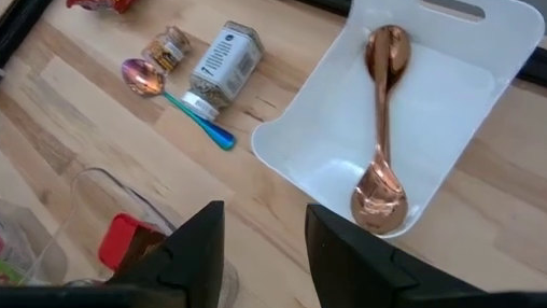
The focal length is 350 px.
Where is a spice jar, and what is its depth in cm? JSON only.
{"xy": [167, 49], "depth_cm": 43.4}
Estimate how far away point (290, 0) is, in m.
0.424
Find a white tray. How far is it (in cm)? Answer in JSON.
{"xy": [313, 144], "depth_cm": 35.2}
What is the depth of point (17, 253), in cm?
34.9
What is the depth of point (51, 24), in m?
0.611
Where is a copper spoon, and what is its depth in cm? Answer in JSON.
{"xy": [378, 198], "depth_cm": 26.1}
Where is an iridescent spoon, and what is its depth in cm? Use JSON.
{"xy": [143, 79], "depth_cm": 44.6}
